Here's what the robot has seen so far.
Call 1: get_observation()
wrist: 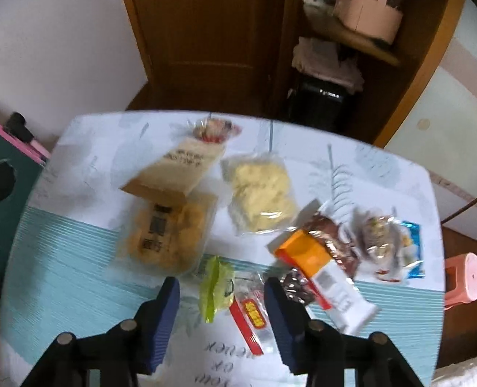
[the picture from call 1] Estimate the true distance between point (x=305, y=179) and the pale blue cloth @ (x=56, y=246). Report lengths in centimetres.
33.2 centimetres
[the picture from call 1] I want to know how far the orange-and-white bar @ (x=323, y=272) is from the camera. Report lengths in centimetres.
19.3 centimetres
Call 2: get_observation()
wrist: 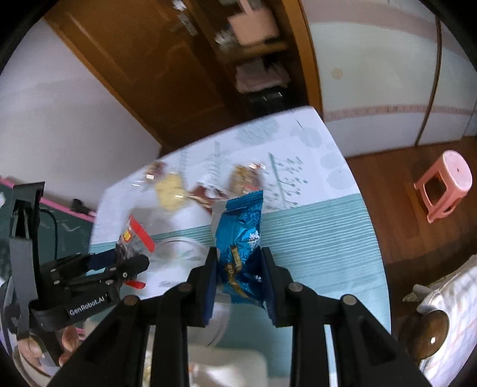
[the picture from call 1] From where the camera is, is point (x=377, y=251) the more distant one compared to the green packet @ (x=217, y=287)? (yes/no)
Yes
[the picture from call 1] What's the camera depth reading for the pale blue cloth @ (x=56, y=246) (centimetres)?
21.4 centimetres
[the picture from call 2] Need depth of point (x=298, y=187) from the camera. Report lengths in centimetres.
25.0 centimetres
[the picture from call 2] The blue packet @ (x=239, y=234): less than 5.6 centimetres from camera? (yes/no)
No
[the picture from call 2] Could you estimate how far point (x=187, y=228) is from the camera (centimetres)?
29.0 centimetres
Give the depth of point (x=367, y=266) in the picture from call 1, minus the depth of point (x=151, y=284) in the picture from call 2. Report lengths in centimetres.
-5.7 centimetres
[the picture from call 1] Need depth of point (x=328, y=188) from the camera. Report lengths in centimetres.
26.1 centimetres
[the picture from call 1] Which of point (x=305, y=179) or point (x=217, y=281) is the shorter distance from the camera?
Point (x=217, y=281)
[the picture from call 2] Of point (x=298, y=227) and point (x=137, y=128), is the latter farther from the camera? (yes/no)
Yes
